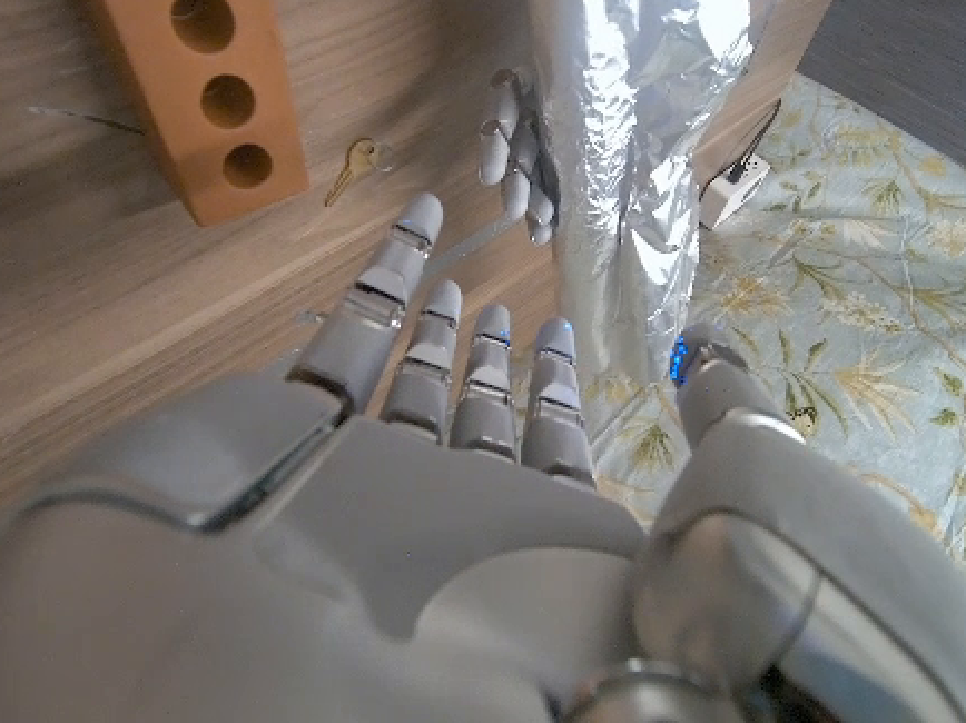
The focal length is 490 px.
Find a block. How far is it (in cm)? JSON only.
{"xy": [185, 56], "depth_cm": 17.7}
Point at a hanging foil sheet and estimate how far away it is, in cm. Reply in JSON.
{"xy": [642, 123], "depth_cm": 23.5}
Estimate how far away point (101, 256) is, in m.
0.235
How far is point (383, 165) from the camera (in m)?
0.321
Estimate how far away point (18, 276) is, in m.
0.217
